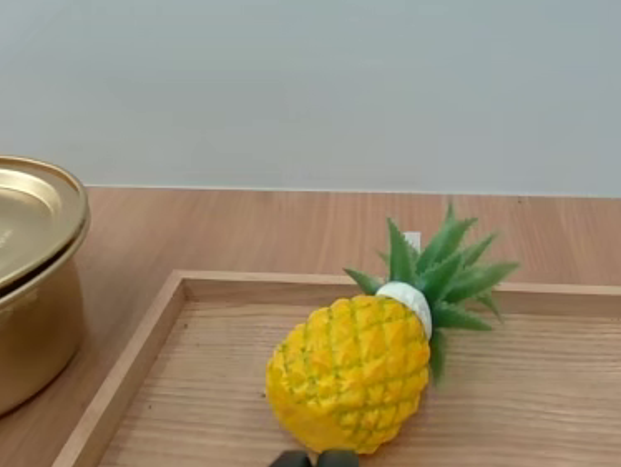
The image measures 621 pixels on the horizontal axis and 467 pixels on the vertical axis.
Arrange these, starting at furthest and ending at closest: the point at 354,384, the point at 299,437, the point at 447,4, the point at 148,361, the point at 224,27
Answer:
the point at 224,27 > the point at 447,4 > the point at 148,361 > the point at 299,437 > the point at 354,384

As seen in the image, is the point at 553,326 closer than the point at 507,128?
Yes

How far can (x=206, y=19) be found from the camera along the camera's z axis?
44.6 centimetres

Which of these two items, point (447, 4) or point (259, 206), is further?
point (259, 206)

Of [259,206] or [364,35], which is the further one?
[259,206]

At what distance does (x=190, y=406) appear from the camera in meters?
0.295

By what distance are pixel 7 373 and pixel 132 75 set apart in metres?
0.246

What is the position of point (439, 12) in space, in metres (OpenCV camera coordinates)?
(0.082, -0.139, 0.417)

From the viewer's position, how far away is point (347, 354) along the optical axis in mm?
234

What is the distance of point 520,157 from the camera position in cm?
45.6

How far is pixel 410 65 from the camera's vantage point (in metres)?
0.438

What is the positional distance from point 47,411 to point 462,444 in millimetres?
194

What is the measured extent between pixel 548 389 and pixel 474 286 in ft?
0.197

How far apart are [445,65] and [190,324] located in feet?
0.778

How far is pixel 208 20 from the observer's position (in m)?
0.447

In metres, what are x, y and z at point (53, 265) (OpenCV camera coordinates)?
(-0.110, 0.015, 0.295)

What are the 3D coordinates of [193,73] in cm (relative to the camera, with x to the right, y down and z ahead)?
(-7.8, -10.7, 46.8)

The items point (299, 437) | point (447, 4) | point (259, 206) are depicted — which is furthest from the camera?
point (259, 206)

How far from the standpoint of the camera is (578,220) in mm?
433

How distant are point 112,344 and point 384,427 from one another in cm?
17.8

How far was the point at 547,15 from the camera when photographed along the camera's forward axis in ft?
1.331

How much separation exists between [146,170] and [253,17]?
146 millimetres

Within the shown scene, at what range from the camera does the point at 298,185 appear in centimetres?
49.8
